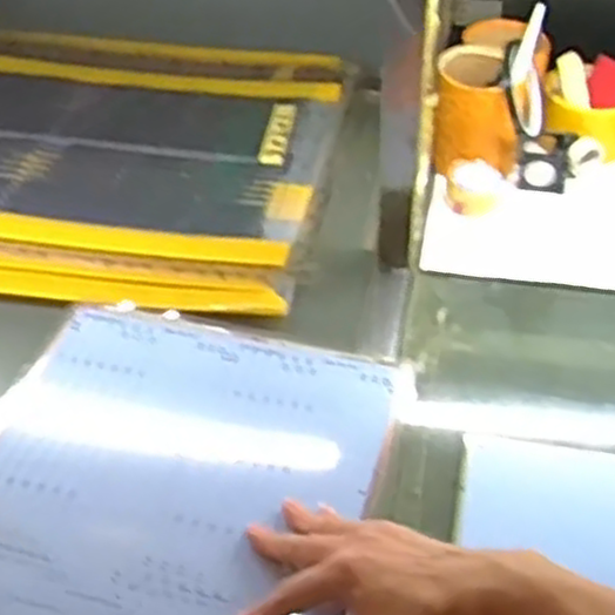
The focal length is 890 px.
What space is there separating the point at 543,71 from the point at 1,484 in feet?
2.10

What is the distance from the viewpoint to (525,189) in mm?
860

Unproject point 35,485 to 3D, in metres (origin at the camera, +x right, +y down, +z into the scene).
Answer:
(-0.180, 0.119, 0.600)

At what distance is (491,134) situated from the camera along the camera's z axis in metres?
0.84

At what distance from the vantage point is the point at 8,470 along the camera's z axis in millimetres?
614

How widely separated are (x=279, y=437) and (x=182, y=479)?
0.08 m

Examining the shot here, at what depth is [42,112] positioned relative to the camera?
38.72 inches

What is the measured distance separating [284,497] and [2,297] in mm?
325

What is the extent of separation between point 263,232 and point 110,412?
0.747 feet

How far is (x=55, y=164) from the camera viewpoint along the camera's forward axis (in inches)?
34.86

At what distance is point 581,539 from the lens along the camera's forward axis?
1.972 ft

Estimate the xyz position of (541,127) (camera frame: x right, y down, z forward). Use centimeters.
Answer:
(22.9, -17.5, 86.2)

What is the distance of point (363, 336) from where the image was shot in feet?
2.38

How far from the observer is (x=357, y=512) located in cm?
57.3

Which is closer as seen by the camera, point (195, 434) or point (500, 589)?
point (500, 589)

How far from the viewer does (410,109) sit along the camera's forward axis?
2.211 feet

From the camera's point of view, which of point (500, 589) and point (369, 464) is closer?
point (500, 589)

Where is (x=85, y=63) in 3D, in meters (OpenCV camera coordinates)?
(-0.248, -0.273, 1.039)

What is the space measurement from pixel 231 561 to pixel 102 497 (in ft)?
0.34

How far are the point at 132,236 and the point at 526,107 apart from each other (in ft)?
1.28
